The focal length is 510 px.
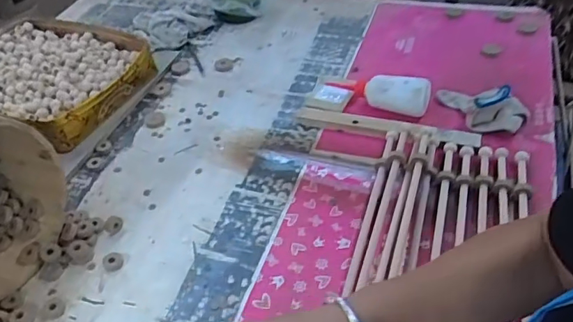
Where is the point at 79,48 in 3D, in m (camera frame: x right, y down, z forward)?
(-0.394, -0.215, 0.966)

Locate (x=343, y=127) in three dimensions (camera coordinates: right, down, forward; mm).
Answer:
(92, -53, 816)

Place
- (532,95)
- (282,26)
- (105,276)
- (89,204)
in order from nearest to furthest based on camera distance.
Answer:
(105,276) → (89,204) → (532,95) → (282,26)

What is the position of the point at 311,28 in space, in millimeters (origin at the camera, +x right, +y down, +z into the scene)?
(54, -280, 1072)

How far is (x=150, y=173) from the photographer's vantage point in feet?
2.588

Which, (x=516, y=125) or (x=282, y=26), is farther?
(x=282, y=26)

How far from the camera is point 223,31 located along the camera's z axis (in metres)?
1.073

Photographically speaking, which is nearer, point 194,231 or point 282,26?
point 194,231

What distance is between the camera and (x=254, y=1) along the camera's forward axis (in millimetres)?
1093

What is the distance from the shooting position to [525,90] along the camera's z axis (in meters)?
0.874

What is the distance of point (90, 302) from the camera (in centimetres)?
63.1

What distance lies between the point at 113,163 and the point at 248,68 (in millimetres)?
317

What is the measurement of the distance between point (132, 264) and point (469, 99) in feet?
1.899

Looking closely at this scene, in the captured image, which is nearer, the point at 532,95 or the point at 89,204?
the point at 89,204

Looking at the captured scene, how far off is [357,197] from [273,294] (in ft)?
0.621

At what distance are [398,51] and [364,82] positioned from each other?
0.495 ft

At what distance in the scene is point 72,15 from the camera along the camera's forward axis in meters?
1.218

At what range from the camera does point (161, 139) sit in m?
0.849

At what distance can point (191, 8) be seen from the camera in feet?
3.667

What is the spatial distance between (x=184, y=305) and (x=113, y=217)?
17.6 cm

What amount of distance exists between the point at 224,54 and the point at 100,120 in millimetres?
283

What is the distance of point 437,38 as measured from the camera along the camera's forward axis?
1.009 meters

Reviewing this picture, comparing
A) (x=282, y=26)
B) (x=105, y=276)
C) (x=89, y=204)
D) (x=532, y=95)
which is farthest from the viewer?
(x=282, y=26)
